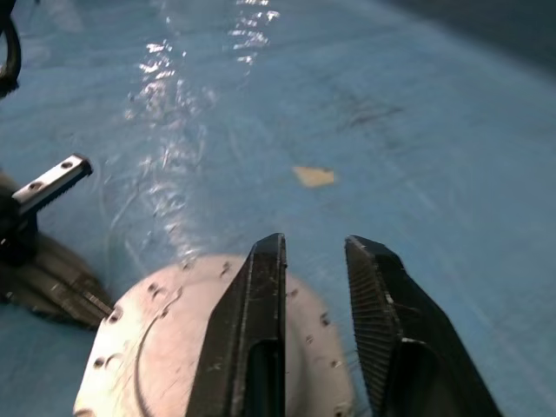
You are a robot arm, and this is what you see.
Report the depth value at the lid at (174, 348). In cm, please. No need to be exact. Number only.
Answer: 12
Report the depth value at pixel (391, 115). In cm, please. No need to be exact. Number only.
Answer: 29
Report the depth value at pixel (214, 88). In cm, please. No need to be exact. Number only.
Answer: 35
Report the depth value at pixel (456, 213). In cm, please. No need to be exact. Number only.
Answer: 22
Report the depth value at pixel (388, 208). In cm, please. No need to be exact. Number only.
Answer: 22
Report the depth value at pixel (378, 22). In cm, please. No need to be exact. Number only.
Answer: 43
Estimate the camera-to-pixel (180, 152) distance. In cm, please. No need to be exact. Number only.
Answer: 28
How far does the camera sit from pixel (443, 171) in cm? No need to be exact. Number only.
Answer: 24
